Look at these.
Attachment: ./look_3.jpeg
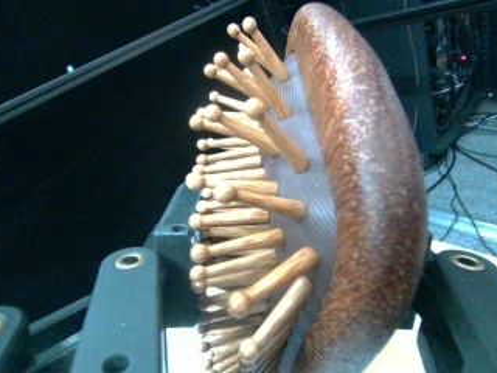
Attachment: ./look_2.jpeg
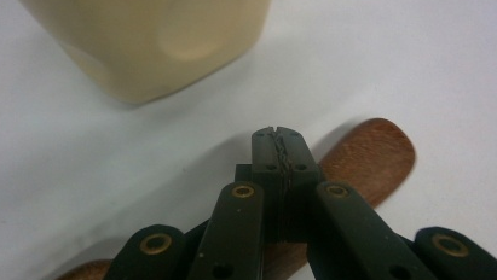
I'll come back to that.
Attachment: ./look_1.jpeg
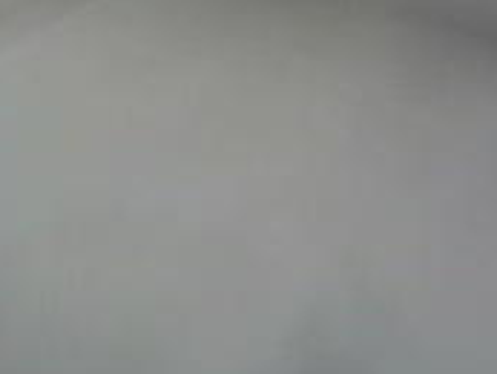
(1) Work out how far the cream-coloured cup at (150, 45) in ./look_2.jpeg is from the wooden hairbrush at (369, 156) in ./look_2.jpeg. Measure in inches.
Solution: 3.2 inches.
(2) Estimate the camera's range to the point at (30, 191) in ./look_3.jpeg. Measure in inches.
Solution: 38.3 inches.
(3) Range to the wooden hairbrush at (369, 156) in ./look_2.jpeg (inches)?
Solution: 3.6 inches.
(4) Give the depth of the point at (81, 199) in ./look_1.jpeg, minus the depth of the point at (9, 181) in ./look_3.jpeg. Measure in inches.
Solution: -29.2 inches.
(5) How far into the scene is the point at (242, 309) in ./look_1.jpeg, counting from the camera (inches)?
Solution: 7.0 inches.
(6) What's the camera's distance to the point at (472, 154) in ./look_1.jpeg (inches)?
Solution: 9.8 inches.
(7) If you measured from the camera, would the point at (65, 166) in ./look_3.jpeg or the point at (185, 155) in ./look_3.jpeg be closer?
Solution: The point at (65, 166) in ./look_3.jpeg.
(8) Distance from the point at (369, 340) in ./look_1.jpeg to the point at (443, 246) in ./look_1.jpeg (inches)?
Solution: 2.0 inches.
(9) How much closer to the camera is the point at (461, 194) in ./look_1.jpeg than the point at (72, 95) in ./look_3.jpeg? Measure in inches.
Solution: 29.5 inches.
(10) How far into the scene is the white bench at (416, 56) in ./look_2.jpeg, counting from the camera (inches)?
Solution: 5.6 inches.
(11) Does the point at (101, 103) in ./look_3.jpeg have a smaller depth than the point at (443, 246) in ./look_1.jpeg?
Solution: No.
